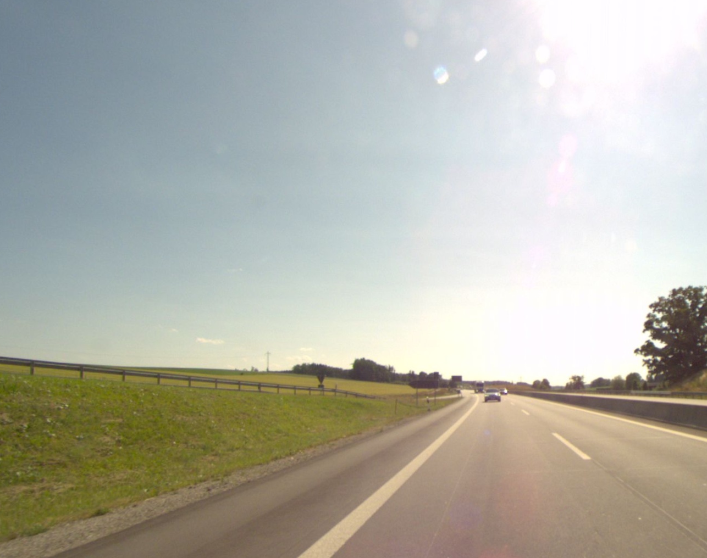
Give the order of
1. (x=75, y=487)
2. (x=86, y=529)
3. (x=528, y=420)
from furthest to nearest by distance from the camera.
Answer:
(x=528, y=420)
(x=75, y=487)
(x=86, y=529)

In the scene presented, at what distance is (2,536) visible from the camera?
7.62 metres

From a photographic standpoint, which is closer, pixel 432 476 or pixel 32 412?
pixel 432 476

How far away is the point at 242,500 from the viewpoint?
826cm

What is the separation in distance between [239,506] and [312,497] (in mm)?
1047

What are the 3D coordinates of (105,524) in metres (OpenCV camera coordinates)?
(-3.30, 3.41, 7.55)

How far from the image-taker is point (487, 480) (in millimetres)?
8134

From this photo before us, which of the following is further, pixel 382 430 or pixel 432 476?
pixel 382 430

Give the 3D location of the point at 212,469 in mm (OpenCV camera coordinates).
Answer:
(-3558, 4980, 13855)

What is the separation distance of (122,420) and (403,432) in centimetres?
871

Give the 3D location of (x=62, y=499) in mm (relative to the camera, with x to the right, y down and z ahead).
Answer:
(-5272, 4218, 10638)

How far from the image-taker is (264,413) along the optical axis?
2391 cm

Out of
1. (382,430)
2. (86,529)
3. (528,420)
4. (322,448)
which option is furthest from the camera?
(528,420)

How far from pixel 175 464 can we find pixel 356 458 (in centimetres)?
494

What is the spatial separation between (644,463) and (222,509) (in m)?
7.60

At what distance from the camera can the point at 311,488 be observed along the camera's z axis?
8.74 metres

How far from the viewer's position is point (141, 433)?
15.6m

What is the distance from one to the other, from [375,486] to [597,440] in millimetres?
7922

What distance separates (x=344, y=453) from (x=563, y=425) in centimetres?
962

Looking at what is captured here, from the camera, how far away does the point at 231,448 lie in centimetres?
1672

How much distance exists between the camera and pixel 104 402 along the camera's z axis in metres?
17.1

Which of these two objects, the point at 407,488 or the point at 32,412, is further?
the point at 32,412

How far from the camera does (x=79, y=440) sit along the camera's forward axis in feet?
45.2
